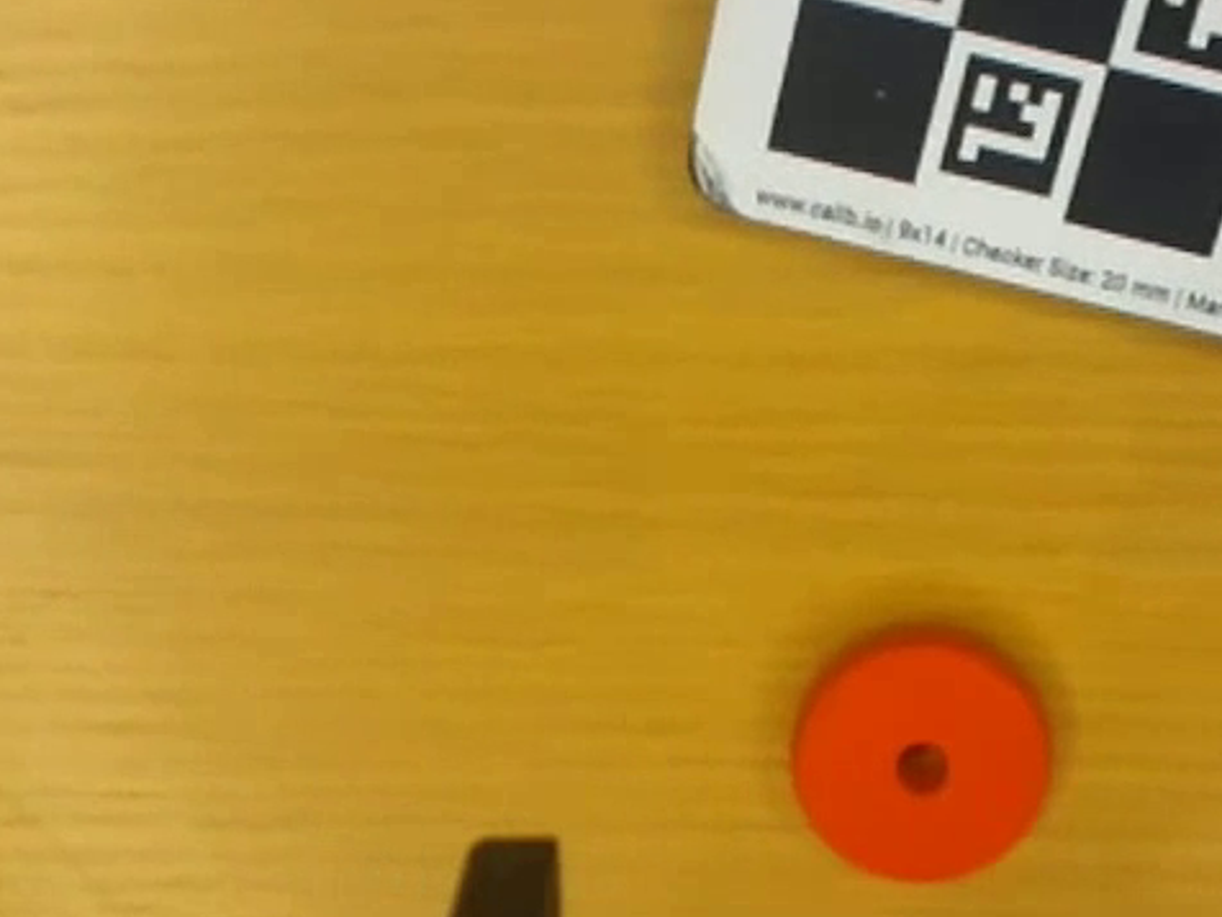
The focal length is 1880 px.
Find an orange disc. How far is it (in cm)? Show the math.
Location: (920, 756)
Edge pixels: (794, 756), (1051, 756)
Size in the image = 1051 − 794 = 257 px
True size ≈ 3.6 cm
Depth = focal length × true size / size in the image = 1880 × 3.6 / 257 = 26.3 cm
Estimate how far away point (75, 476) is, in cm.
27.4
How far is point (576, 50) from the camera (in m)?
0.252
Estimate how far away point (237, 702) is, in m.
0.283
